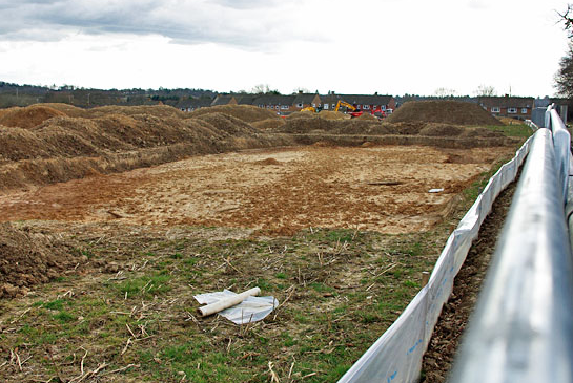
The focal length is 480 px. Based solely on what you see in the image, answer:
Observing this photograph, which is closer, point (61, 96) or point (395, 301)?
point (395, 301)

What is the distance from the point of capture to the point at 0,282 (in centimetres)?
631

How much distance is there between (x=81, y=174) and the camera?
17.5 metres

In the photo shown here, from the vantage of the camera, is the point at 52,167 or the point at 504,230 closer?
the point at 504,230

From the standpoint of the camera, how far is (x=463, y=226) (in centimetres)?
588

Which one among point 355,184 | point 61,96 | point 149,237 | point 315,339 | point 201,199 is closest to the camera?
point 315,339

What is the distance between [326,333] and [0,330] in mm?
3597

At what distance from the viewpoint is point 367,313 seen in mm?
5590

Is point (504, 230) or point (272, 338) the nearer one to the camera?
point (504, 230)

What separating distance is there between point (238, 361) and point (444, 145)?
95.7ft

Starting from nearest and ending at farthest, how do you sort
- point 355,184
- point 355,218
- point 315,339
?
1. point 315,339
2. point 355,218
3. point 355,184

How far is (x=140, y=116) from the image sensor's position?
26452mm

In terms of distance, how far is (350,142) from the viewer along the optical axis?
33.0 metres

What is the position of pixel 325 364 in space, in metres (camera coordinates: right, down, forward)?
(0.36, 1.63, 4.52)

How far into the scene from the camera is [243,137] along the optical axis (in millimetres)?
29976

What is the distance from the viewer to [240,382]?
4.26 m

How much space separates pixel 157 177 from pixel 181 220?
7.41 m

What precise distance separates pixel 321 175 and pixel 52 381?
14.2 meters

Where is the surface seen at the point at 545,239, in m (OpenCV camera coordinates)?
(0.61, 0.11, 1.16)

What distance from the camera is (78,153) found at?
62.9ft

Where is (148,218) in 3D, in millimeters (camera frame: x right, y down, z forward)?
(-3183, 631, 10961)

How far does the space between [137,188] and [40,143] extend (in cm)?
593

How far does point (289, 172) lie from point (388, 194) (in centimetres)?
584
